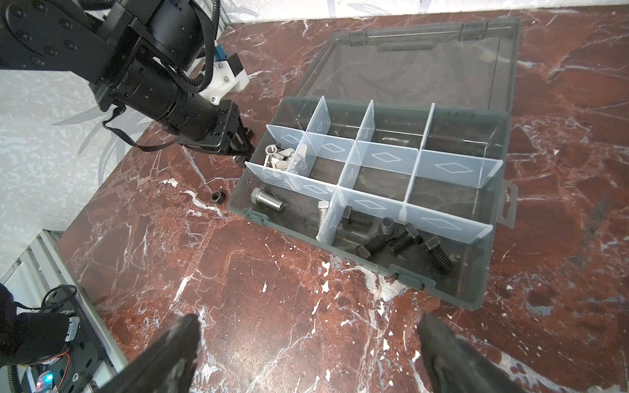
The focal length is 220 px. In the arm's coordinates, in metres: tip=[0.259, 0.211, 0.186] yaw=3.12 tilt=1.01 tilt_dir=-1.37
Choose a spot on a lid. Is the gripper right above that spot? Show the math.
Lid: pixel (448, 64)
Spot straight below the gripper: (359, 326)
Offset right in the picture ≈ 0.180 m
Offset up in the picture ≈ 0.332 m
Picture right, in the arm's axes = (cos(yaw), sin(yaw)) = (cos(3.12), sin(3.12)) = (-1.000, 0.022)
Picture up, in the arm's axes = (-sin(yaw), cos(yaw)) = (-0.022, -1.000)
Move = offset right × picture right + offset up × picture up = 0.180 × (-1.000, 0.022) + 0.332 × (-0.022, -1.000) = (-0.187, -0.328) m
Target = tip + move = (0.259, 0.211) + (-0.187, -0.328) = (0.072, -0.117) m
Length of the move = √((-0.187)² + (-0.328)²) = 0.378 m
Lined up (within 0.02 m)? 0.378 ≥ 0.02, so no
